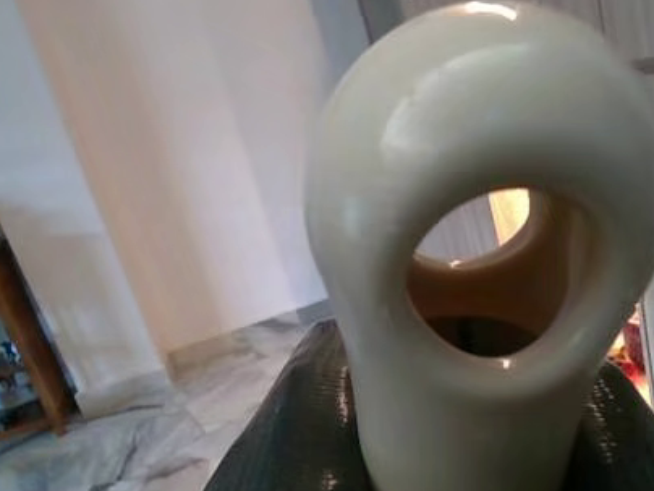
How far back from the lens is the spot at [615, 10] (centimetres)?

96.1 centimetres.

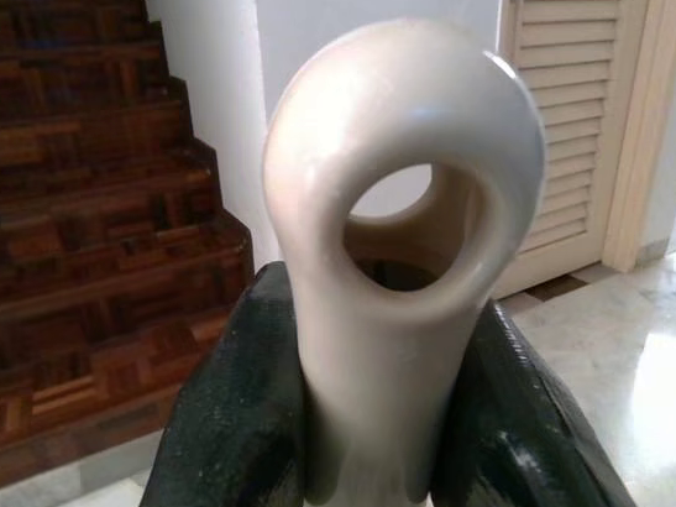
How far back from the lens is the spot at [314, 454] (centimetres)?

7.1 centimetres.

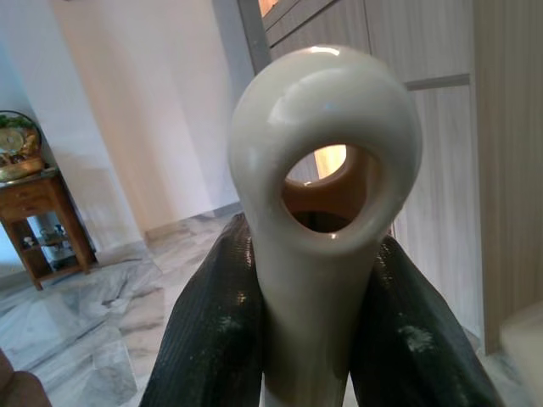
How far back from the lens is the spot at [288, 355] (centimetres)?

6.9 centimetres.

